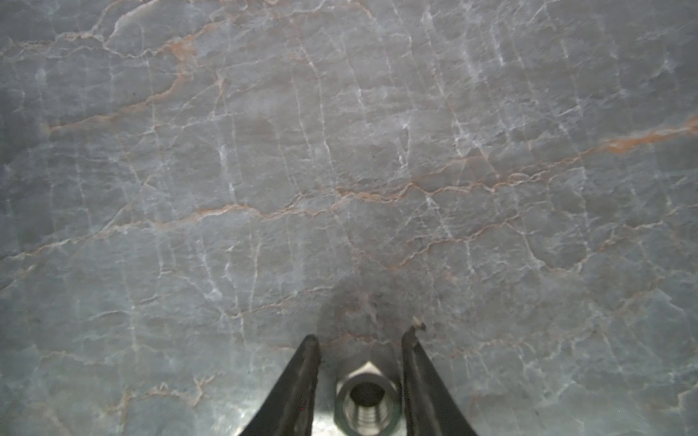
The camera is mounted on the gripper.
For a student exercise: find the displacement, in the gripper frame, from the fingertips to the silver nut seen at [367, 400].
Estimate: 0.4 centimetres to the right, 1.5 centimetres down and 0.8 centimetres back.
